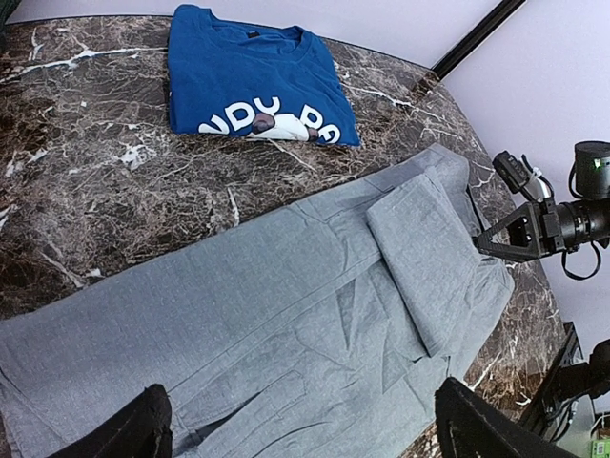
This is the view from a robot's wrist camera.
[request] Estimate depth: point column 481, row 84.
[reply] Approx. 68.1 centimeters.
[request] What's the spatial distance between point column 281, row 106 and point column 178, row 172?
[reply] Approx. 12.8 centimeters.
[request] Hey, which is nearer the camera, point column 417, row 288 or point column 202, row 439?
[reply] Point column 202, row 439.
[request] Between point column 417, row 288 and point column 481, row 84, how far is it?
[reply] Approx. 67.0 centimeters.
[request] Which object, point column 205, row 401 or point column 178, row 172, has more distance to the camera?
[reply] Point column 178, row 172.
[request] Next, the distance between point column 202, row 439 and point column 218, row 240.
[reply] Approx. 15.4 centimeters.
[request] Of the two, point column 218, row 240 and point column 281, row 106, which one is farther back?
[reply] Point column 281, row 106.
